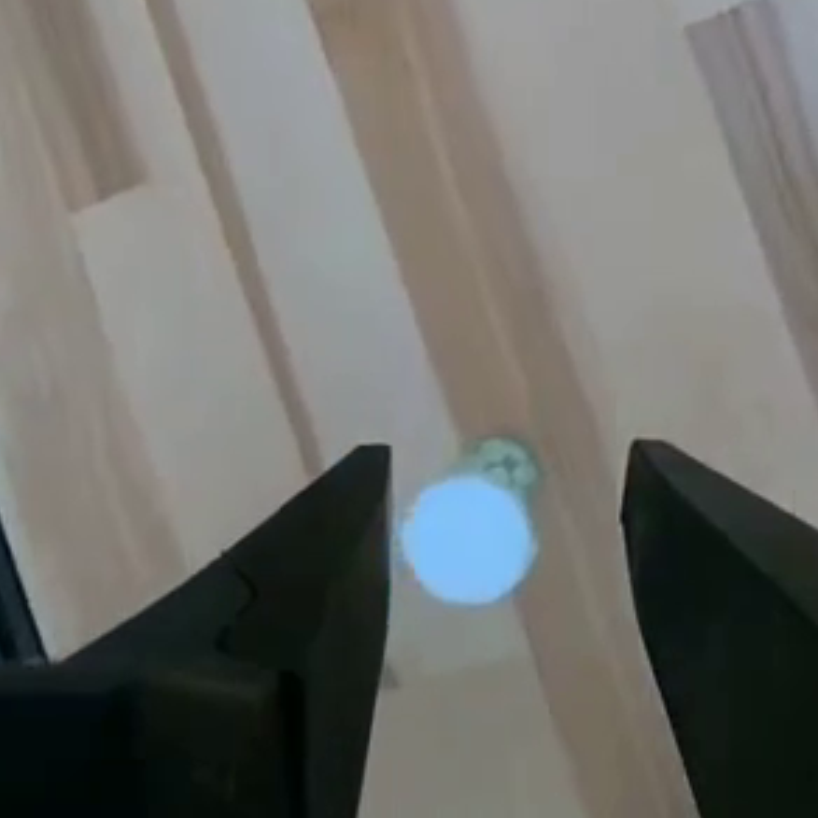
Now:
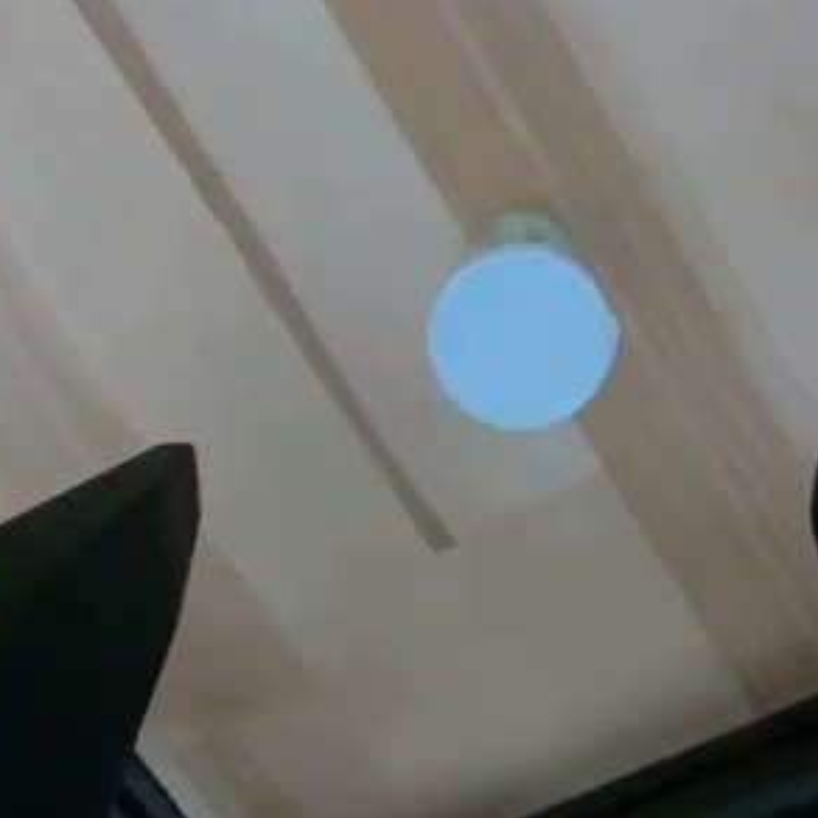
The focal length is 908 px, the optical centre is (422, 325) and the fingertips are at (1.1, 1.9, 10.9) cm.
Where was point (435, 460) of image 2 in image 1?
[396, 615]
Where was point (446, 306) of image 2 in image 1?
[417, 509]
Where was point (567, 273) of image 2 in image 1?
[503, 497]
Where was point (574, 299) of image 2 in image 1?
[505, 516]
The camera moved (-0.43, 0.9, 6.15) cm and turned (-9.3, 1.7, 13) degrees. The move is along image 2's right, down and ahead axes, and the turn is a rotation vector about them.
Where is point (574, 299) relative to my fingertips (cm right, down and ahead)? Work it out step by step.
In image 1: (505, 516)
Lens distortion: small
With the camera's turn undone = (505, 516) rotated by (9.3, -1.7, -13) degrees = (500, 347)
Parallax in x = 500 - 574 = -74 px
Pixels from centre = 500 - 422 = 78 px
Depth = (focal length * move right - pixels from centre * move ahead) / parallax = (908 * (-0.43) - 78 * 6.15) / (-74) = (-390.44 - 479.7) / (-74) = -870.14 / (-74) = 11.8 cm
Right of the camera = (x - centre x) * depth / focal length = (574 - 422) * 11.8 / 908 = 2.0 cm
Down from the camera = (y - centre y) * depth / focal length = (299 - 325) * 11.8 / 908 = -0.3 cm
From the fingertips = (right, down, depth) - fingertips = (2.0, -0.3, 11.8) - (1.1, 1.9, 10.9) = (0.9, -2.2, 0.9) cm
Between the fingers? no
